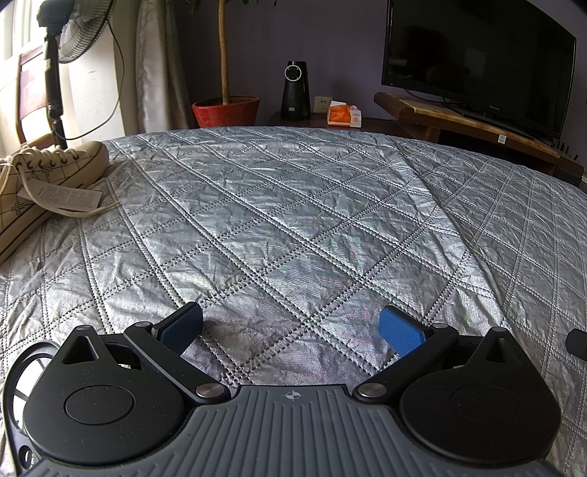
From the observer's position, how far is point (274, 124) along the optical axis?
0.990 m

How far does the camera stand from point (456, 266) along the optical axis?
192 millimetres

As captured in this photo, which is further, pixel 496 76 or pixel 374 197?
pixel 496 76

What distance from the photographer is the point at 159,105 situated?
0.875 meters

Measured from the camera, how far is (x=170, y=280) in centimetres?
17.7

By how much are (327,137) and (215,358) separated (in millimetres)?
391

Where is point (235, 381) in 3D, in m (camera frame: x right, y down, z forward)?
(-0.029, 0.068, 0.126)

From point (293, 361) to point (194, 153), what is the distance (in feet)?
1.097

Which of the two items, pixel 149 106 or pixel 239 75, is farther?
pixel 239 75

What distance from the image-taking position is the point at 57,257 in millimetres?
189

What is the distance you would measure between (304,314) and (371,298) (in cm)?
4.5

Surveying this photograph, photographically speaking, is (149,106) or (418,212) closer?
(418,212)

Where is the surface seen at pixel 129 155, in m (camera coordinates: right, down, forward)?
(-0.267, -0.149, 0.375)

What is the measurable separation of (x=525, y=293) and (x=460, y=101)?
1.076m

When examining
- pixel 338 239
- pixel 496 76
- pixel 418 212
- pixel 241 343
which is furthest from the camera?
pixel 496 76

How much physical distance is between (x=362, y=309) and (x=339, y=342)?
1.12 inches

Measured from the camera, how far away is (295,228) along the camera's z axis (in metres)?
0.228

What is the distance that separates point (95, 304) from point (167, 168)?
9.08 inches

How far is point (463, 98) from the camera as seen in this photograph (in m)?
0.856

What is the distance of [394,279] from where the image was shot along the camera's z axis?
183 millimetres

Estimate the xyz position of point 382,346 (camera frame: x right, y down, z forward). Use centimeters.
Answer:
(5.0, 5.7, 14.2)

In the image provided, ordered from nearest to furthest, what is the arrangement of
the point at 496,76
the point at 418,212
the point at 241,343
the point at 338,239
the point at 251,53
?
the point at 241,343 → the point at 338,239 → the point at 418,212 → the point at 496,76 → the point at 251,53

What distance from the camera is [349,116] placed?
97.0cm
